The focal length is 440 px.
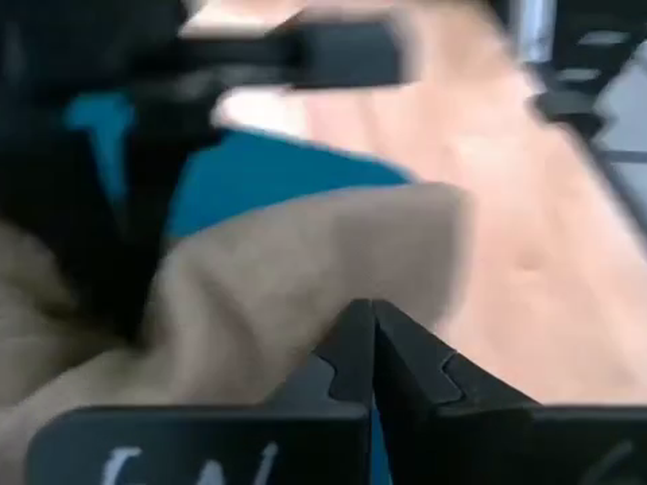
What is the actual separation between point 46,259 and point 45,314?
1.7cm

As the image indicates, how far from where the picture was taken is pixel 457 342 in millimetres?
212

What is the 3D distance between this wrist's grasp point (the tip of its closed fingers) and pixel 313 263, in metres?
0.022

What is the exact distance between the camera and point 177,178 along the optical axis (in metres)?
0.132

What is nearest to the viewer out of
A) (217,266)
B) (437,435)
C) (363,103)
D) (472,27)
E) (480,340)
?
(437,435)

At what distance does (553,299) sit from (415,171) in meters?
0.112

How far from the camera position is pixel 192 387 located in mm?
101

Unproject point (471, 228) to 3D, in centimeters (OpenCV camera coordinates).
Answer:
(8.9, -0.8, 26.0)

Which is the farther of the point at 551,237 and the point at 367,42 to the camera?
the point at 551,237

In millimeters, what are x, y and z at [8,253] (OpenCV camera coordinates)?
(-87, 3, 121)

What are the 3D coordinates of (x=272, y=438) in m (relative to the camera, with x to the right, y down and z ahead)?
(-0.004, 0.016, 0.035)

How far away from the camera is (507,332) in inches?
8.66

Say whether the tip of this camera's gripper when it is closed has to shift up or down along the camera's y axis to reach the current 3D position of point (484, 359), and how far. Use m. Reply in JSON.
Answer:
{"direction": "down", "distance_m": 0.036}

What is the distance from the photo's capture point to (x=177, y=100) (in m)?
0.122

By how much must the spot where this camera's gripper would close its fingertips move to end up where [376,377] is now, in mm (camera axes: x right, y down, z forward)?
(-2, 7, -22)

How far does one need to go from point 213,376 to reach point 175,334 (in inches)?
0.58

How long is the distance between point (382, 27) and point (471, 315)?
0.492ft

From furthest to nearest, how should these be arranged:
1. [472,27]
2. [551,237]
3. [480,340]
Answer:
[472,27]
[551,237]
[480,340]

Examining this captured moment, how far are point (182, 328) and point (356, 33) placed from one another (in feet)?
0.310

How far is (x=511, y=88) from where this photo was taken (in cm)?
36.6

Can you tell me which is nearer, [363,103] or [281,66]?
[281,66]

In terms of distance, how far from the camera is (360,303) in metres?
0.101

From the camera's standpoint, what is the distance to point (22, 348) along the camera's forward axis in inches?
4.32

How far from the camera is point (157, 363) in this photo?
4.22 inches

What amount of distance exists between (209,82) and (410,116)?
0.222m

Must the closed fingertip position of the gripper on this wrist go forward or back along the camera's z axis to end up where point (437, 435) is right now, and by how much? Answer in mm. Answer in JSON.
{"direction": "back", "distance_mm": 52}

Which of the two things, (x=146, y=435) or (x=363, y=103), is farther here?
(x=363, y=103)
